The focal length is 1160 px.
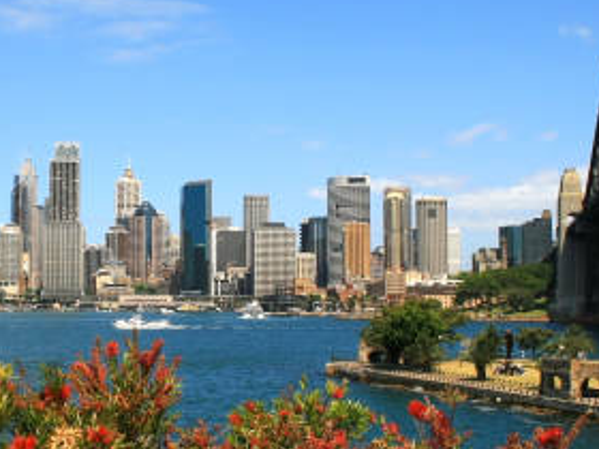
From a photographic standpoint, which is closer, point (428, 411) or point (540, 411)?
point (428, 411)

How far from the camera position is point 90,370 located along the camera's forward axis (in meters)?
10.7

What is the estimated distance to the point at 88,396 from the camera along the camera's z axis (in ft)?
35.0

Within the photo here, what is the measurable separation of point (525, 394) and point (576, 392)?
2.51 meters

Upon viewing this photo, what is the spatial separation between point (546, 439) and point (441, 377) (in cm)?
6104

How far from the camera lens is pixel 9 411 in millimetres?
9276

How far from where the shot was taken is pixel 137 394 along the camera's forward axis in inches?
424

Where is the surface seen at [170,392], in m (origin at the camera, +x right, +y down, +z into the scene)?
(-1.26, 1.63, 11.20)

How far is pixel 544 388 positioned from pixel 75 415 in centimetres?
5289

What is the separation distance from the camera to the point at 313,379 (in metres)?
79.2

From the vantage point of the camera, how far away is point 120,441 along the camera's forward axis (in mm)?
9641

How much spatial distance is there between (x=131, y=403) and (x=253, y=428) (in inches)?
252

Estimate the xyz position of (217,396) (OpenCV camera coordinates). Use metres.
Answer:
(-4.71, 9.85, 66.13)

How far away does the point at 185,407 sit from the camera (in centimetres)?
5843

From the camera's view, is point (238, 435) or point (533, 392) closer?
point (238, 435)

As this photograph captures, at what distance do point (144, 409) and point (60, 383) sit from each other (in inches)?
39.4

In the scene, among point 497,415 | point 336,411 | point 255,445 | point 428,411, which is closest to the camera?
point 428,411

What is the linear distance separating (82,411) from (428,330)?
2717 inches

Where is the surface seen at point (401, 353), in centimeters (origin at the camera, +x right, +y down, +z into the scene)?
(693, 892, 8116)

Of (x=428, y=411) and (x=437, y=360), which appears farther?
(x=437, y=360)

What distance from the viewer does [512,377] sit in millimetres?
73166

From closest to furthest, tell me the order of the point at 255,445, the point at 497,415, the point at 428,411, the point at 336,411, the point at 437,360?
the point at 428,411 → the point at 255,445 → the point at 336,411 → the point at 497,415 → the point at 437,360

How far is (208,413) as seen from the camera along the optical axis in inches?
2198
